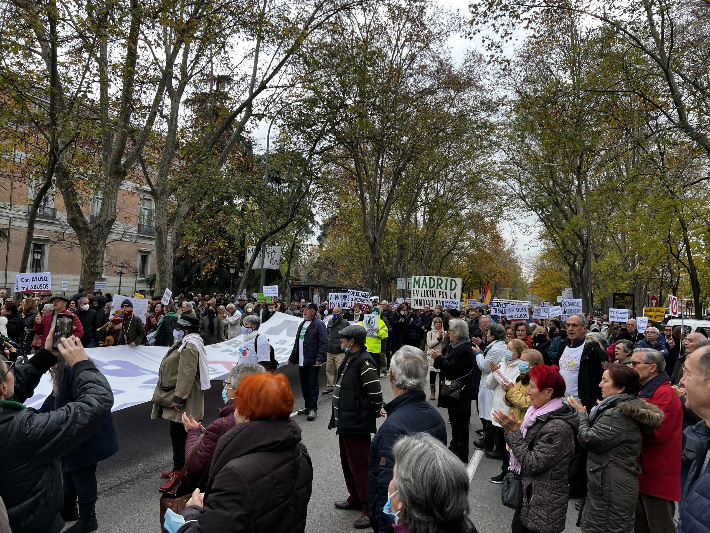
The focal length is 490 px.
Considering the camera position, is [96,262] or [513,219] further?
[513,219]

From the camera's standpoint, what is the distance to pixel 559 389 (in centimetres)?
337

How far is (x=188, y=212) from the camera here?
17047 mm

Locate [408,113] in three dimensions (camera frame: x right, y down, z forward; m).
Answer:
(2.17, -6.17, 19.86)

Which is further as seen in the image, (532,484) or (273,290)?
(273,290)

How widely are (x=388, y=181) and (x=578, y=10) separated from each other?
52.3 feet

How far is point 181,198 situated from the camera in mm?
16844

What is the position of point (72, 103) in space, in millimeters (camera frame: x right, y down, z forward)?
(-6507, -3757, 11352)

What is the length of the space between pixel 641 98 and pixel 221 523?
15955mm

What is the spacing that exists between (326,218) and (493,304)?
74.9ft

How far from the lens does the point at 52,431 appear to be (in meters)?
2.43

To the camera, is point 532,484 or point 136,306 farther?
point 136,306

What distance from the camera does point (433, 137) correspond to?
21.3 m

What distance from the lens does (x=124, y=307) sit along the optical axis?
34.8ft

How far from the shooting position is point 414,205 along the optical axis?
2786 cm

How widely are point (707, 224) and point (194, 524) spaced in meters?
23.3

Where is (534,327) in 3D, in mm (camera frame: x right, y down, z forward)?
(3445, 1161, 9430)

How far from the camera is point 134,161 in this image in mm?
14414

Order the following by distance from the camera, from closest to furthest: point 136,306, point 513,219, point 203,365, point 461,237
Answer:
point 203,365
point 136,306
point 513,219
point 461,237

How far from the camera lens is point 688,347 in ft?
21.8

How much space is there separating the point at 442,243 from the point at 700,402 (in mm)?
44046

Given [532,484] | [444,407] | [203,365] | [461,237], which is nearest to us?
[532,484]

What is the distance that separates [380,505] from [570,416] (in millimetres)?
1397
